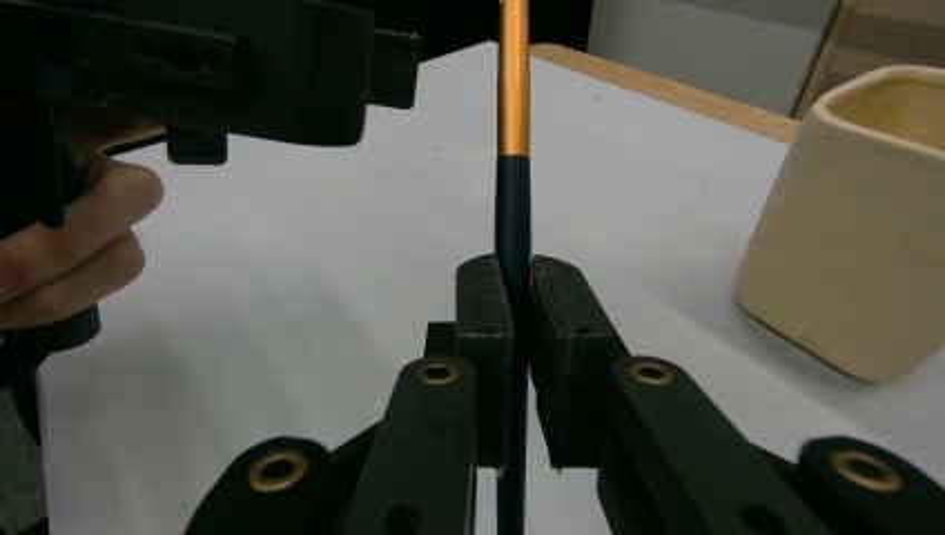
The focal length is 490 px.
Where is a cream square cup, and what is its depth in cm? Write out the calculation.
Location: (841, 270)
Edges: (840, 88), (840, 368)
Size in pixels = 368 − 88 = 280 px
Real size ≈ 12.0 cm
Distance from the camera = focal length × real size ÷ size in pixels = 490 × 12.0 ÷ 280 = 21.0 cm
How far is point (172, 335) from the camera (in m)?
0.26
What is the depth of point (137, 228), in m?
0.33
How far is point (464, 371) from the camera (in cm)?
6.8
